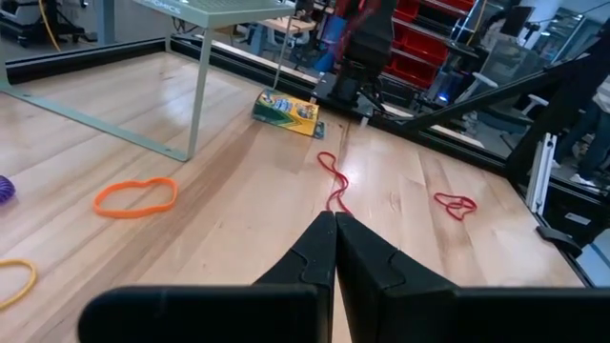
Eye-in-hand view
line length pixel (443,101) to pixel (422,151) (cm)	330
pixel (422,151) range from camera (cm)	58
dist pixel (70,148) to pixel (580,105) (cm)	73
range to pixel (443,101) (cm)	350
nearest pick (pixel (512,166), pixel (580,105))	pixel (580,105)
